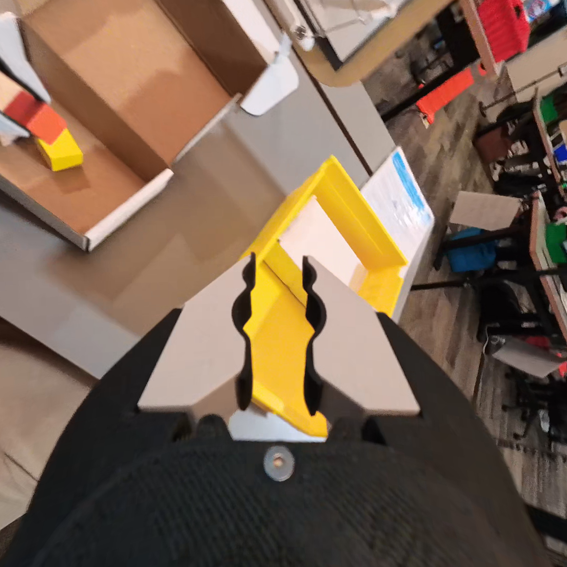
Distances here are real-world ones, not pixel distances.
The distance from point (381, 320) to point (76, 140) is 13.2 inches.
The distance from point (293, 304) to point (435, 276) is 91.5 inches.
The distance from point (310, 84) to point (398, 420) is 23.6 inches.
